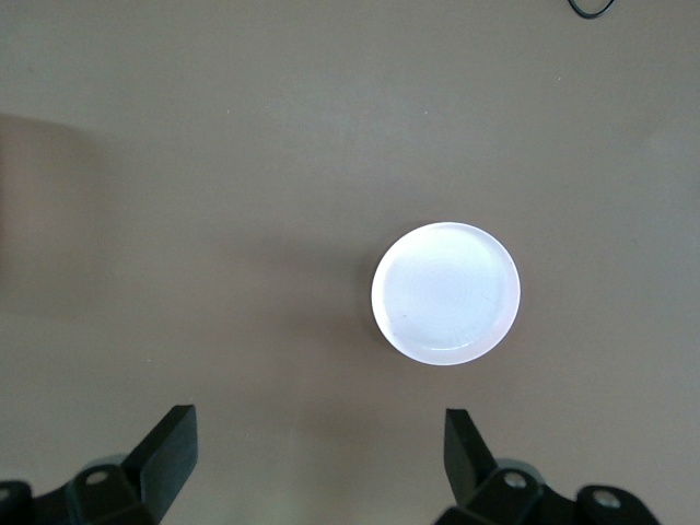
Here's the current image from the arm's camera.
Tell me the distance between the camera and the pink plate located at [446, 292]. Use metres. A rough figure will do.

0.54

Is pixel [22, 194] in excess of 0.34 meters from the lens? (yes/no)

Yes

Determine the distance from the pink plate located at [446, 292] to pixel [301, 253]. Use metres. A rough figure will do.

0.19

